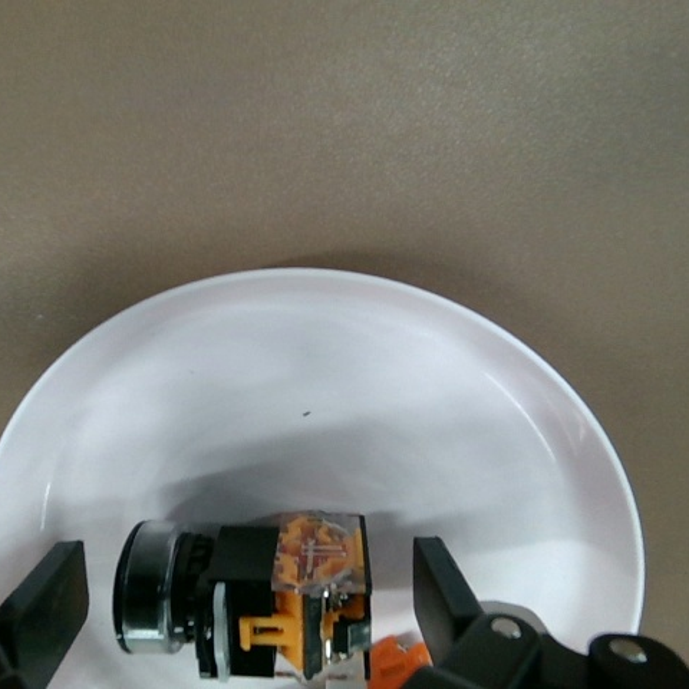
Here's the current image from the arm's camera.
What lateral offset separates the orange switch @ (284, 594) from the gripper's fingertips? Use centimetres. right 1.0 centimetres
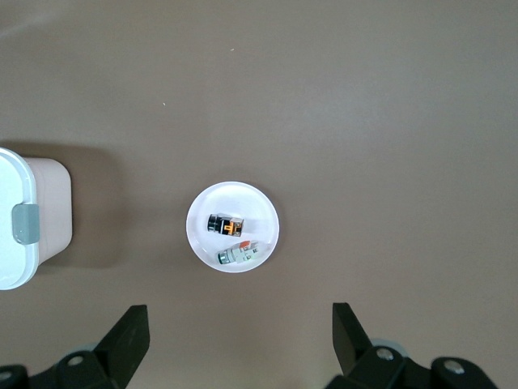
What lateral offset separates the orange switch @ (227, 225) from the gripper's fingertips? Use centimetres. left 5.0 centimetres
